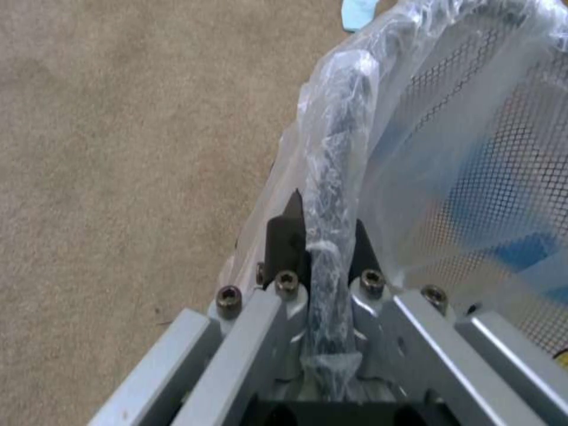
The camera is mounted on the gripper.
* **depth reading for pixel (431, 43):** 4.7 inches.
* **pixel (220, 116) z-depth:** 20.0 inches.
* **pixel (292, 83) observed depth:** 22.9 inches.
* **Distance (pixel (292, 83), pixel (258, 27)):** 5.1 inches.
